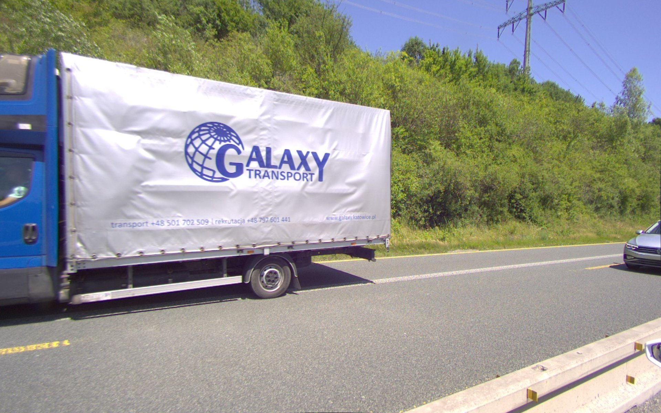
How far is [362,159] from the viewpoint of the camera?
6230 mm

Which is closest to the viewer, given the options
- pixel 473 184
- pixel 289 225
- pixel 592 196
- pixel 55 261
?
pixel 55 261

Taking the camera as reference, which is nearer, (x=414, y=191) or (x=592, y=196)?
(x=414, y=191)

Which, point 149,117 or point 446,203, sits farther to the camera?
point 446,203

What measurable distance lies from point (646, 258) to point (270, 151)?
1148cm

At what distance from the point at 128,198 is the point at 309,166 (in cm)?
266

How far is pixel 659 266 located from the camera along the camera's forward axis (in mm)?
9607

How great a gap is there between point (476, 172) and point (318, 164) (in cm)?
1410

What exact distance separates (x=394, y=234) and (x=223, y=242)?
10.7 ft

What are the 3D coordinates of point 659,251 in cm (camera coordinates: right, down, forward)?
(913, 115, 947)

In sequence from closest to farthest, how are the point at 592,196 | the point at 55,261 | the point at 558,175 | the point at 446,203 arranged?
the point at 55,261 < the point at 446,203 < the point at 558,175 < the point at 592,196

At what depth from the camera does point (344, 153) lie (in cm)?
599

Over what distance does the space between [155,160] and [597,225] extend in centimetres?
2886

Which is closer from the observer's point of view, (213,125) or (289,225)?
(213,125)

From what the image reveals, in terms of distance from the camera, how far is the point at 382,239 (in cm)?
652

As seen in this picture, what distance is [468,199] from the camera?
18741 millimetres

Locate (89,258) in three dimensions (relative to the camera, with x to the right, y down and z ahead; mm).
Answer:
(-3013, 589, 4198)

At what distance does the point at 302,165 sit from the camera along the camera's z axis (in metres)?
5.56

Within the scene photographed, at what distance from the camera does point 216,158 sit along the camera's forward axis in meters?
4.84

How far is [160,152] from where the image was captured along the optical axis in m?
4.54

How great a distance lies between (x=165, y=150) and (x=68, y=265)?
6.12 ft

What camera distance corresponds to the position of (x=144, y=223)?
4541 mm

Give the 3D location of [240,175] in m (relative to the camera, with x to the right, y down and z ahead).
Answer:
(-1.37, -0.48, 5.02)
